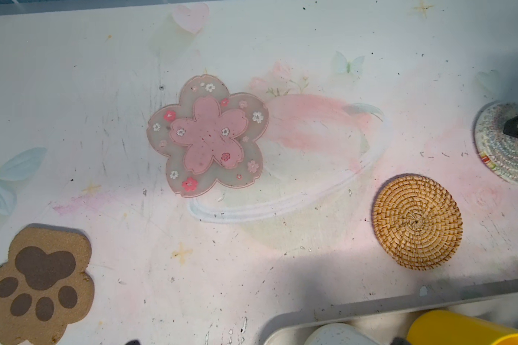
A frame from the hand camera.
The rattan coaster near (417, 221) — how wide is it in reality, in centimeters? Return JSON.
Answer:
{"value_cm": 10.9}
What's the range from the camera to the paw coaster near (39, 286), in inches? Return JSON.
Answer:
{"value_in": 11.0}
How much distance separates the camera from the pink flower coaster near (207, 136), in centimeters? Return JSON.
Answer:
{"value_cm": 31.8}
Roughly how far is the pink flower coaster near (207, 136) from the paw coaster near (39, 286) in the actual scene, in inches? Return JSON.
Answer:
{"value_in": 9.8}
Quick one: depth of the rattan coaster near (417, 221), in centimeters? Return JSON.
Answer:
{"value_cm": 30.3}
